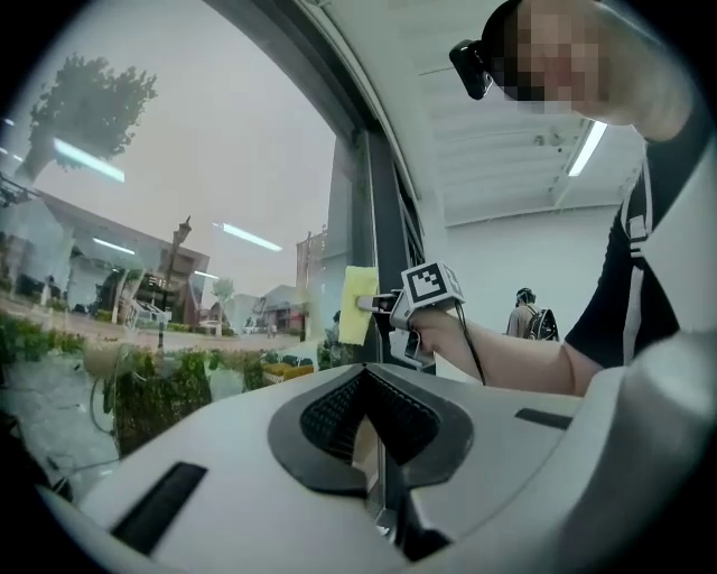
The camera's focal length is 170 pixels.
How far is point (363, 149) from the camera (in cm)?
87.3
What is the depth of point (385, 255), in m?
0.655
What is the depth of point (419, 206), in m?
1.643
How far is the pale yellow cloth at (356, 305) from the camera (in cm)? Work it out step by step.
Physical size ≈ 16.0 cm
Opposite edges: (351, 343), (363, 267)
Size in pixels = √((363 − 351)² + (343 − 267)²) = 77 px
Depth = focal length × physical size / size in pixels = 170 × 16.0 / 77 = 35.3 cm
